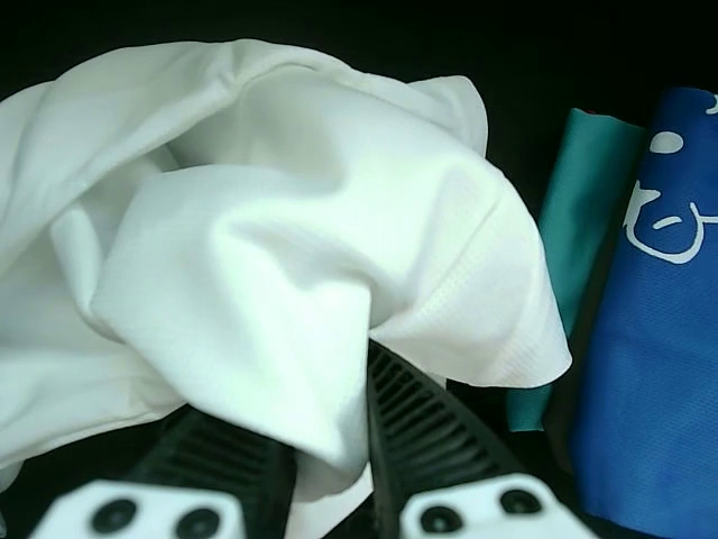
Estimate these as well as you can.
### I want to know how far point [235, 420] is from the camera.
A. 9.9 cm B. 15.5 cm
A

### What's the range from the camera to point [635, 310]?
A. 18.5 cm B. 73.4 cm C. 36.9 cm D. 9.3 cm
A

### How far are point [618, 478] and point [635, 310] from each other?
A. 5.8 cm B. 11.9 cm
A

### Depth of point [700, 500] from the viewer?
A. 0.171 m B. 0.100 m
A

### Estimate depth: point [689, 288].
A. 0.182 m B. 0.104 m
A

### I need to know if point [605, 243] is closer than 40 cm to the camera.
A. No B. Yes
B

